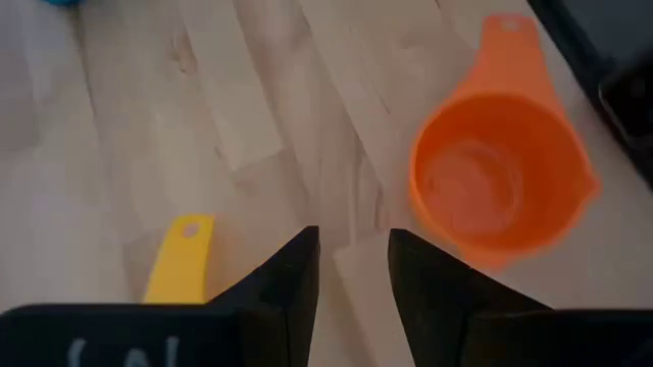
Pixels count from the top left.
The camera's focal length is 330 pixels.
After rotating the image 180 degrees, would the yellow handle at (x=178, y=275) be shown higher than the orange measuring cup?
Yes
Approaching the yellow handle to sweep it over to the orange measuring cup: come at it from the left or right, in camera terms?
Left
If a level laser beam moves upward across the image from its bottom, which of the yellow handle or the orange measuring cup does it cross first?
The yellow handle
If the yellow handle got shoved toward the orange measuring cup, would it move to the right from the camera's view?
Yes
